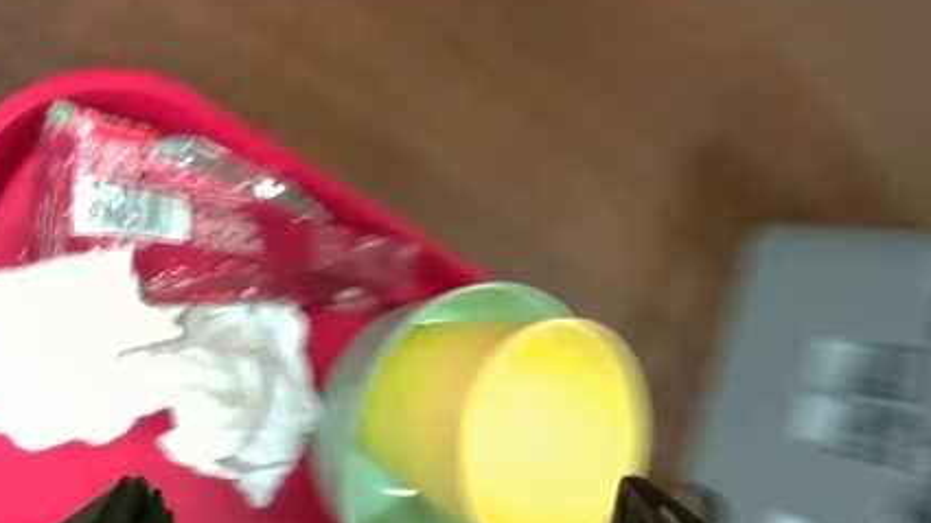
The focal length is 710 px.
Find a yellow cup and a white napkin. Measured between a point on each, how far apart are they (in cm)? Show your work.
Yellow cup: at (509, 414), depth ≈ 22.3 cm
White napkin: at (47, 359), depth ≈ 19.2 cm
Difference in the image plane ≈ 13.2 cm
Depth difference = 22.3 − 19.2 = 3.1 cm
Total distance = √(difference in the image plane² + depth difference²) = √(13.2² + 3.1²) = 13.6 cm
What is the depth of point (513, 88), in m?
0.320
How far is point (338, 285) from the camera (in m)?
0.253
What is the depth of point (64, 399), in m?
0.197
